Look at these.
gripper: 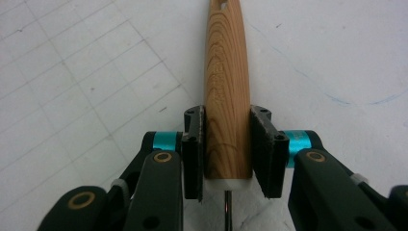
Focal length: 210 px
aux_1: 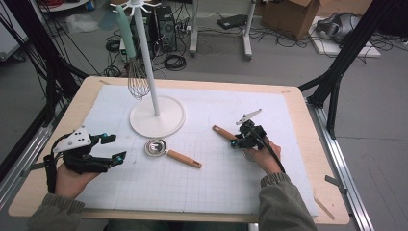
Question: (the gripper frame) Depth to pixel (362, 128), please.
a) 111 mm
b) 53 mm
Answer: a)

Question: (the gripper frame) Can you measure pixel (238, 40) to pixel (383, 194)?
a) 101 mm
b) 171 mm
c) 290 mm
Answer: a)

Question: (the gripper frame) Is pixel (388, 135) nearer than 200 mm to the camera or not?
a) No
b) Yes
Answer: b)

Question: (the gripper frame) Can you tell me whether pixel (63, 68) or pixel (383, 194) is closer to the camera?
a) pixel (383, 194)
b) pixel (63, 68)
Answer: a)

